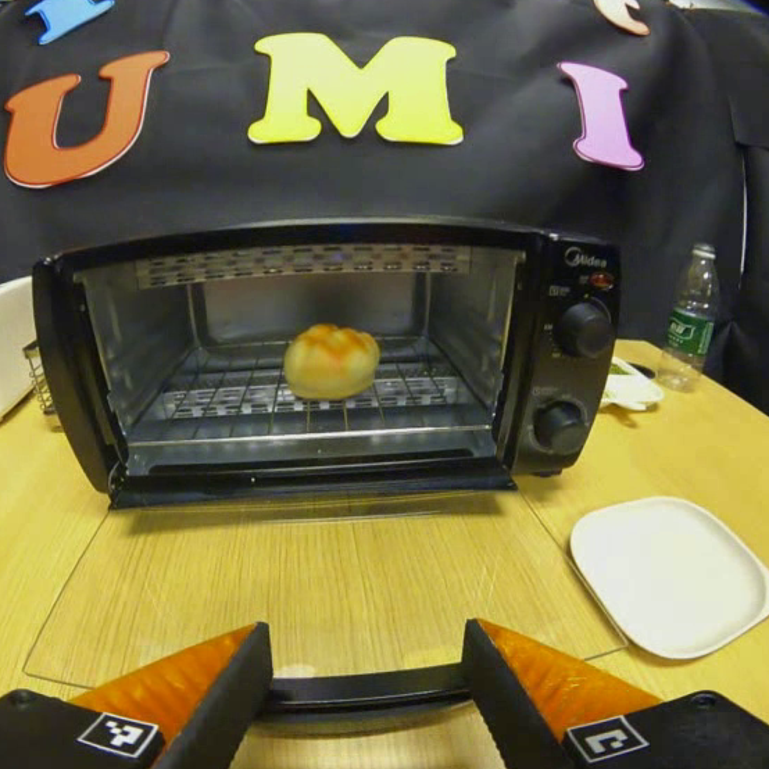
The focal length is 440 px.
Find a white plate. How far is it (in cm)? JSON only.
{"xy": [673, 576], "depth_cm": 21.4}
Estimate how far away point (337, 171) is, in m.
0.538
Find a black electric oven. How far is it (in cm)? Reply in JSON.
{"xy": [579, 337], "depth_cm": 21.6}
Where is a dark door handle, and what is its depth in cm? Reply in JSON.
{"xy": [364, 691], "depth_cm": 14.2}
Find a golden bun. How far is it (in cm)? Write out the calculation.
Pixel: (331, 360)
Edge pixels: (283, 362), (378, 362)
Span in pixels = 378 - 283 = 95 px
Real span: about 6.5 cm
Distance = focal length * real span / span in pixels = 440 * 6.5 / 95 = 30.1 cm
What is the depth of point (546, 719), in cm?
7.8
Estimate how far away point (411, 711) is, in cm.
14.1
